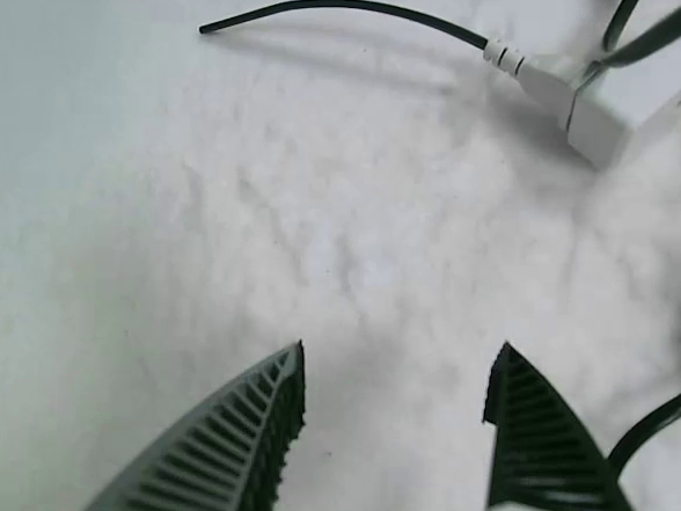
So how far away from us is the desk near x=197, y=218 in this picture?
18.0 centimeters.
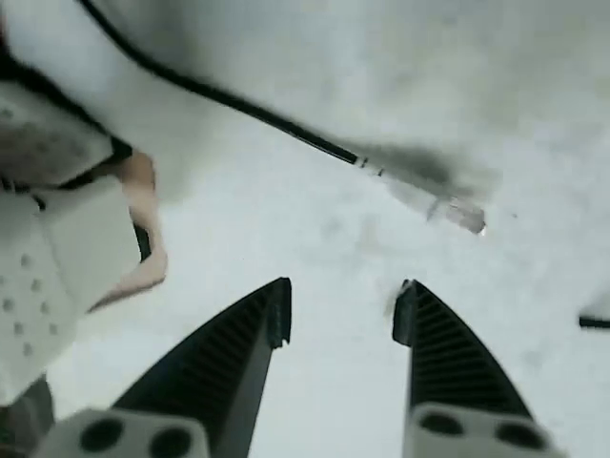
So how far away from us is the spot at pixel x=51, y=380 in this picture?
26.0 centimeters.
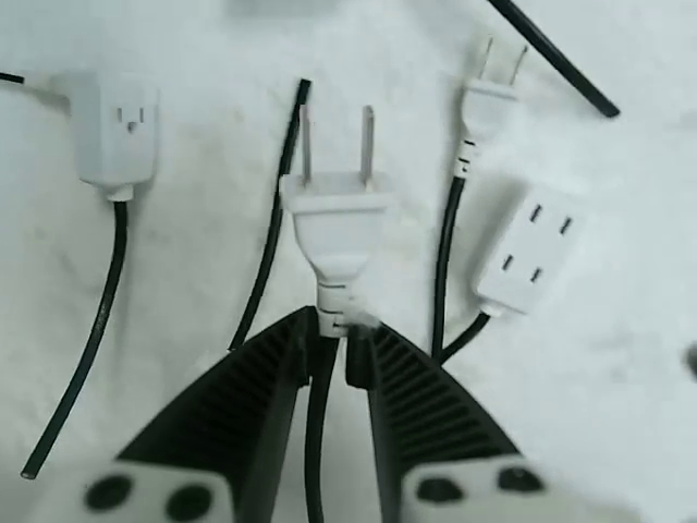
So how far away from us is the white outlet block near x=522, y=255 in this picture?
18.9 centimeters.
